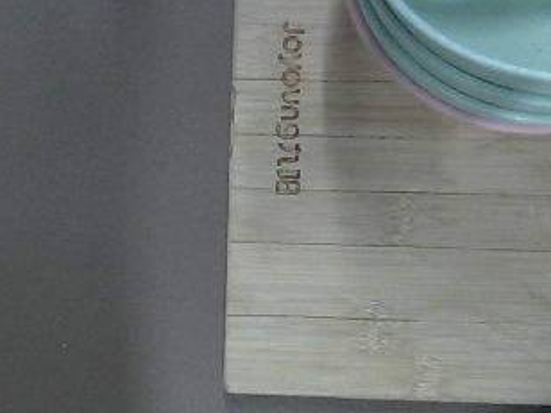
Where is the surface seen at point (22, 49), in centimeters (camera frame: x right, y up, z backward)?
(-10.9, 6.8, -35.4)

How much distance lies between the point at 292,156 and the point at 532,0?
0.348 ft

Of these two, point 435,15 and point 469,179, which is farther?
point 469,179

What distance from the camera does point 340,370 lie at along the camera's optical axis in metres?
0.35

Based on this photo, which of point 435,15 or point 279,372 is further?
point 279,372

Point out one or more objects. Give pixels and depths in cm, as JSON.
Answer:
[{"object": "wooden board", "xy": [469, 272], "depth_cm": 35.2}]

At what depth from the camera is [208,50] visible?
0.36 metres

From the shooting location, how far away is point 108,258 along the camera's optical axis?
35.4 centimetres

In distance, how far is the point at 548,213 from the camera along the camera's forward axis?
354mm

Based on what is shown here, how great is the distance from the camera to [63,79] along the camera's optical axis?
355 mm

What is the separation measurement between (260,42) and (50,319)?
0.486 ft

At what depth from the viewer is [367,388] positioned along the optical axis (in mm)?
348

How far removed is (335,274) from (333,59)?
8.8cm

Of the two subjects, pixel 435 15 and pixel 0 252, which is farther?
pixel 0 252

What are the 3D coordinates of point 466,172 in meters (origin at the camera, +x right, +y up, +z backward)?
(0.078, 0.014, -0.352)

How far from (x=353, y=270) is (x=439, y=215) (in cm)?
4.2

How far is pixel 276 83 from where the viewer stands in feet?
1.14

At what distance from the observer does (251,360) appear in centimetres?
34.6
